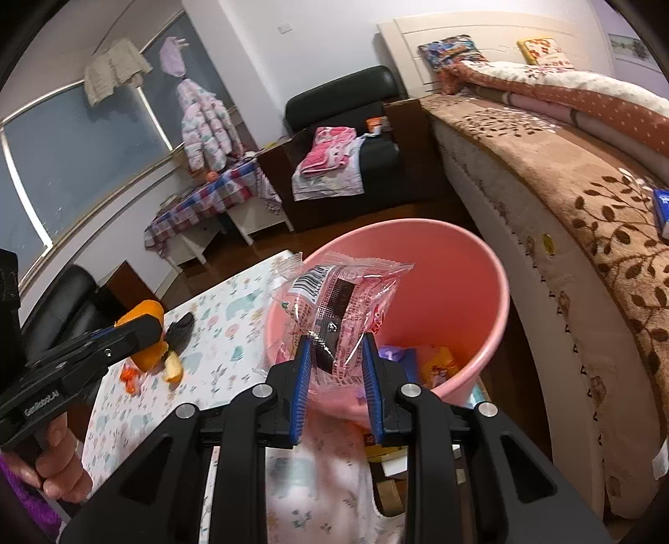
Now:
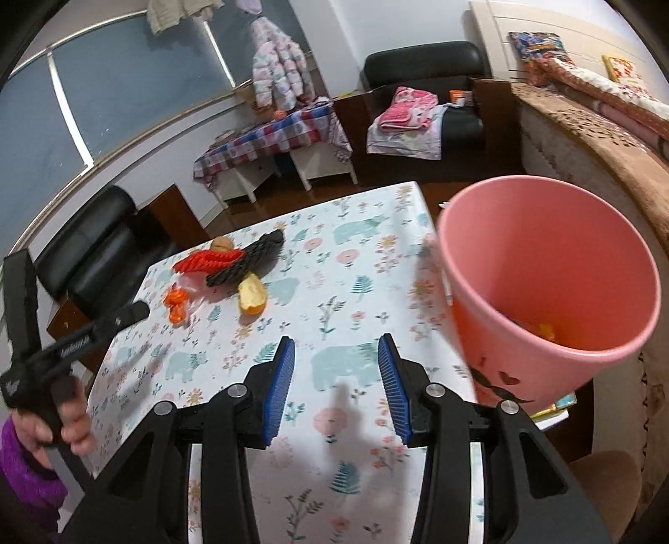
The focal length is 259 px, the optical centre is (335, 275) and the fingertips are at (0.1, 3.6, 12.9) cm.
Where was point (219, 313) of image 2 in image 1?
[157, 383]
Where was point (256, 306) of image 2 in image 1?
[174, 376]
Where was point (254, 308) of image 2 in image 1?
[173, 379]
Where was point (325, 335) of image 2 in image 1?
[213, 394]
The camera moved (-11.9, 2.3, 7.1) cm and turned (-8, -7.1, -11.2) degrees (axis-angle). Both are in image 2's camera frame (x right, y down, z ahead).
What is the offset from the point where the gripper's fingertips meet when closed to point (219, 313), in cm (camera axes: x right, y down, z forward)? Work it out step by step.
Match in image 1: (157, 383)
Lens distortion: too large to triangulate
Depth by eye: about 27.6 cm
Right of the camera: about -13.5 cm
Down from the camera: about 4.4 cm
From the fingertips = (right, down, depth) - fingertips = (-13.5, 4.4, 27.6) - (0.1, 3.6, 12.9) = (-13.6, 0.8, 14.7) cm
Would the fingertips close on that exact spot? no
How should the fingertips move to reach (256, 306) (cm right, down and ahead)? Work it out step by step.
Match in image 1: (174, 376)
Lens distortion: too large to triangulate
Depth by eye: about 23.7 cm
Right of the camera: about -7.5 cm
Down from the camera: about 2.9 cm
From the fingertips = (right, down, depth) - fingertips = (-7.5, 2.9, 23.7) - (0.1, 3.6, 12.9) = (-7.6, -0.7, 10.8) cm
Would the fingertips close on that exact spot? no
